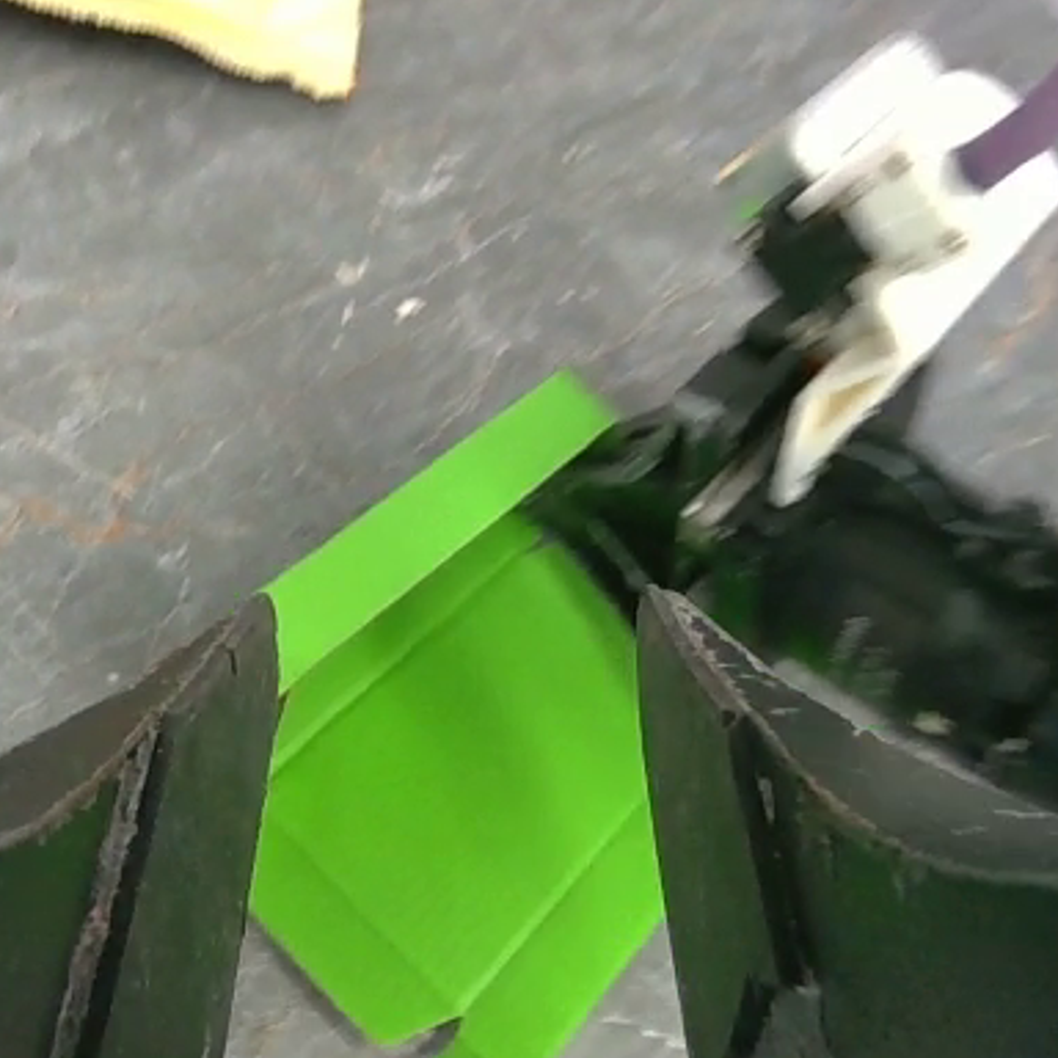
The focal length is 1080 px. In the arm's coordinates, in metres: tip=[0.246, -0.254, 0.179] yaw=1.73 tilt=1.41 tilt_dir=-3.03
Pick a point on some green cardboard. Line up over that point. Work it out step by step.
Green cardboard: pixel (458, 861)
Where the gripper would land: (281, 863)
Offset right in the image ≈ 0.048 m
Offset up in the image ≈ 0.003 m
Image right, in the arm's axes = (cos(yaw), sin(yaw)) = (cos(1.73), sin(1.73)) = (-0.159, 0.987)
Image up, in the arm's axes = (-sin(yaw), cos(yaw)) = (-0.987, -0.159)
Move = offset right × image right + offset up × image up = 0.048 × (-0.159, 0.987) + 0.003 × (-0.987, -0.159) = (-0.011, 0.047) m
Target = tip + move = (0.246, -0.254) + (-0.011, 0.047) = (0.235, -0.207) m
Distance to move = √((-0.011)² + 0.047²) = 0.048 m
Already lined up (within 0.02 m)? 0.048 ≥ 0.02, so no
